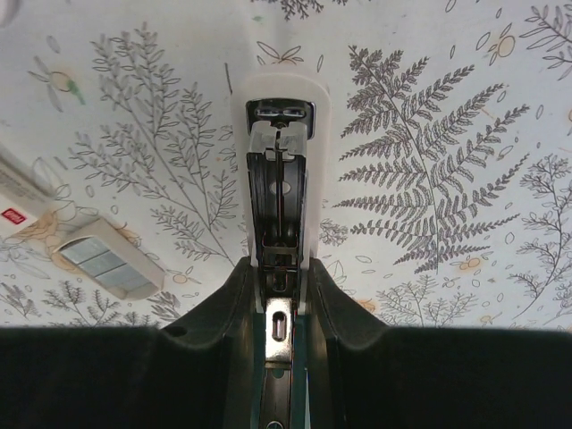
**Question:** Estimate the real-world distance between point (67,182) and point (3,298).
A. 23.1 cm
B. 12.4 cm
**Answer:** B

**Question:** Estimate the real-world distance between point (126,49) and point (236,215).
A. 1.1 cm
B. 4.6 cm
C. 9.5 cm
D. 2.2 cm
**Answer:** C

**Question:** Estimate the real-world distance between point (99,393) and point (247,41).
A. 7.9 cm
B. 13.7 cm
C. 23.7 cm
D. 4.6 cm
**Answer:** B

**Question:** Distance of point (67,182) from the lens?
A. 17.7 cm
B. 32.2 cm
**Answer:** A

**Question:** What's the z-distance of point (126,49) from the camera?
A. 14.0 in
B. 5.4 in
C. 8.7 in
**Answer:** B

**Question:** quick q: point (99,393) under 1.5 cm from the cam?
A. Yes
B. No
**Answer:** B

